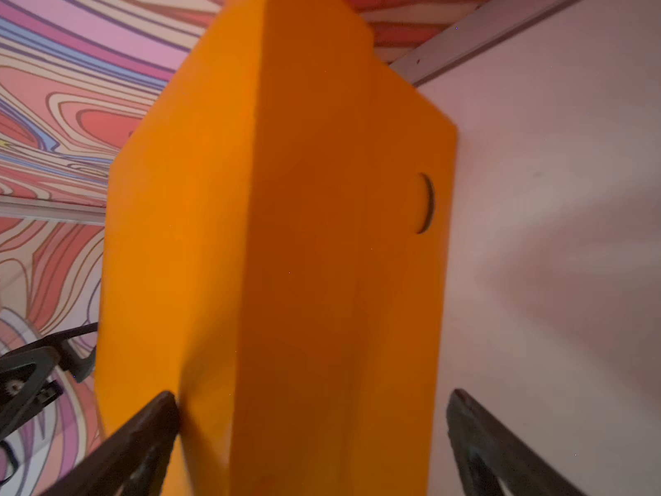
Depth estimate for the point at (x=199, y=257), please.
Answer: I'd estimate 8.7 centimeters.
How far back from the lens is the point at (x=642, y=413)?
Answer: It's 10.1 centimeters away.
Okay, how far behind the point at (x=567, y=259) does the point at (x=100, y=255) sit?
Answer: Roughly 52.1 centimeters farther from the camera.
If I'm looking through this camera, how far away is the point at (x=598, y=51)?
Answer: I'd estimate 11.8 centimeters.
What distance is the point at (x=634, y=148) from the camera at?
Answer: Somewhere near 10.8 centimeters.
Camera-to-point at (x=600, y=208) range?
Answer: 11.3 centimeters or so.
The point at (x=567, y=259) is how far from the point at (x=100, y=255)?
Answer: Best guess: 83.4 centimeters.
